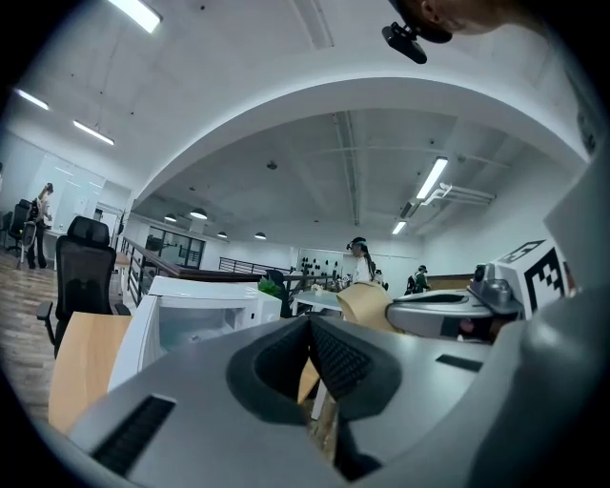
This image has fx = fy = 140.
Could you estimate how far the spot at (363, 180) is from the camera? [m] 2.95
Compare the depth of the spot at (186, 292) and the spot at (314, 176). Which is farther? spot at (314, 176)
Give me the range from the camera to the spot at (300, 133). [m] 2.10
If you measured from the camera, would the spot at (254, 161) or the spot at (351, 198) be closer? spot at (254, 161)
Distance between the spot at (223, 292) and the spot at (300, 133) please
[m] 2.65
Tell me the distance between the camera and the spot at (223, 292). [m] 0.47
